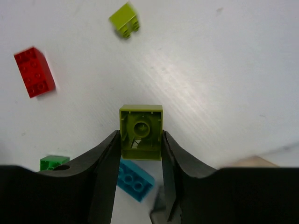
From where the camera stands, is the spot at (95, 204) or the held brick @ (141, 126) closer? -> the spot at (95, 204)
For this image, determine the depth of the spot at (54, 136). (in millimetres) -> 278 millimetres
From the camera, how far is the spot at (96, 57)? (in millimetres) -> 268 millimetres
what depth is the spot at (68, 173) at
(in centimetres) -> 6.4 centimetres
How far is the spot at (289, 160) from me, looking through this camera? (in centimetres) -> 25.5 centimetres
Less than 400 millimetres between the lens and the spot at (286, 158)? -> yep
